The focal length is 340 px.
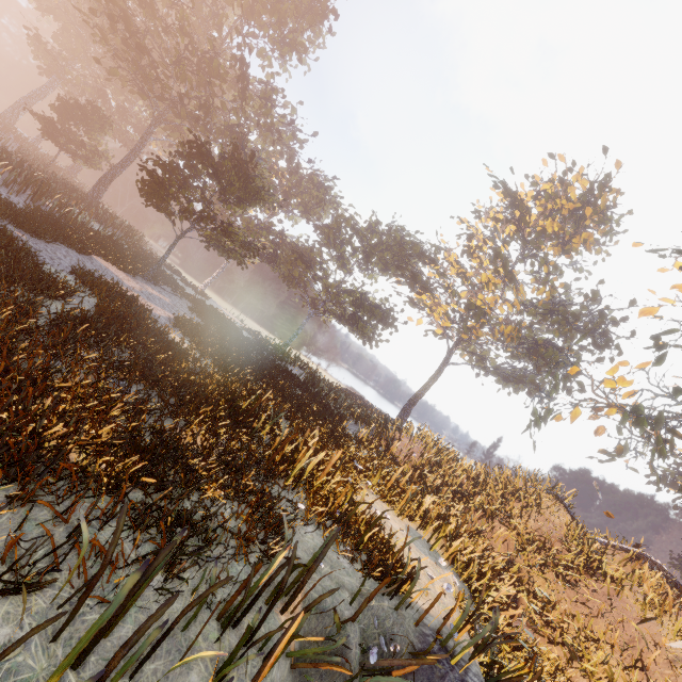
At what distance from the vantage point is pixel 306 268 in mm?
32312

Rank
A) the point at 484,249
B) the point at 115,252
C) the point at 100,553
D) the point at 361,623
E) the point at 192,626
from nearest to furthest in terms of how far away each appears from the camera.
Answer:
the point at 100,553, the point at 192,626, the point at 361,623, the point at 115,252, the point at 484,249

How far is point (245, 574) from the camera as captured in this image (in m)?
4.56

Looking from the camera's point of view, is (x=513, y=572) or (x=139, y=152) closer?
(x=513, y=572)

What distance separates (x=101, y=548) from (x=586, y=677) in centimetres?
1588

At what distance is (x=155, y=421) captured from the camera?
590 centimetres

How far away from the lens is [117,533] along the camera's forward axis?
2.72 m

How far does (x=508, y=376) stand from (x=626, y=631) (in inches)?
1123

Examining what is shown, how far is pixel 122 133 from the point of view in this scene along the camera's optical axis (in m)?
42.3

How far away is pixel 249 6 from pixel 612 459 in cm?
4298

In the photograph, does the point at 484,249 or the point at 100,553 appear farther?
the point at 484,249

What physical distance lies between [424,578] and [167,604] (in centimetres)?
781

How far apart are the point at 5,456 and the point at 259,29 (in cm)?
3662

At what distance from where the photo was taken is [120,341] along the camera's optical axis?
8.55m

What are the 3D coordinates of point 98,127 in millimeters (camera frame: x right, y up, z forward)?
(-21617, 19051, 30406)

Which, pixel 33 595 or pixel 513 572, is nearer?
pixel 33 595

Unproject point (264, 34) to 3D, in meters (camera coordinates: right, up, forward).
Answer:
(-6.26, 25.17, 28.02)

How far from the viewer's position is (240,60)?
70.1 feet

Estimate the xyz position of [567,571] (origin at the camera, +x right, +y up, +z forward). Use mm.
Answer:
(9229, -9403, 13898)

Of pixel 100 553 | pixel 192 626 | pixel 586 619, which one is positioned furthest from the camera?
pixel 586 619

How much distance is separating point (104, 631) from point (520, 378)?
3932 centimetres

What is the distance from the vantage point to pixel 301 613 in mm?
3062

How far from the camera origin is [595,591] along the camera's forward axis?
45.2 feet
